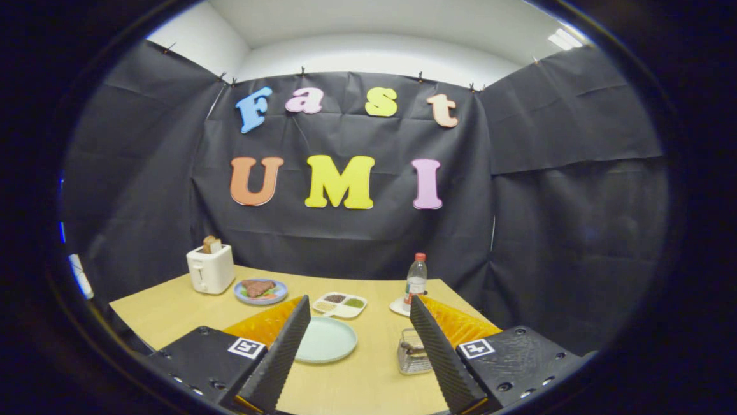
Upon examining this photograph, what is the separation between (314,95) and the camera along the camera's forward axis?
1.026 m

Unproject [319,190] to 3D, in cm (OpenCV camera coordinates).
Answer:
(-25.7, -10.0, 105.8)

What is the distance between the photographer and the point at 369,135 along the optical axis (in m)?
1.065

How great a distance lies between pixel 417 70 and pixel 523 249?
1410 millimetres

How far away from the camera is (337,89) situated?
1039mm

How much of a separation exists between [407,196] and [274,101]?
1.047m

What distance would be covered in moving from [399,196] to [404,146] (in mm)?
320

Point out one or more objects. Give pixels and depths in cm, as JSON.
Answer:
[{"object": "small white coaster", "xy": [398, 306], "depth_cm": 61.7}]

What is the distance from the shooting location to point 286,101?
101.5cm

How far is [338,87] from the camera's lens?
1.038 m

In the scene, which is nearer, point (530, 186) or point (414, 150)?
point (530, 186)

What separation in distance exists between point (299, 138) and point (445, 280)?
4.040ft

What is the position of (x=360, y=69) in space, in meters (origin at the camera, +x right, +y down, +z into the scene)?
(-0.052, -1.033, 1.045)

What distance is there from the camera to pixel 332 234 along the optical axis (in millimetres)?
1044

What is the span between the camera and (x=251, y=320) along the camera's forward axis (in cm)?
8.7

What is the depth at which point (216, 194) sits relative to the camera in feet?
3.021

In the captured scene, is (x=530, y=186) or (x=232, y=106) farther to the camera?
(x=232, y=106)

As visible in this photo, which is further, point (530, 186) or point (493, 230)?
point (493, 230)
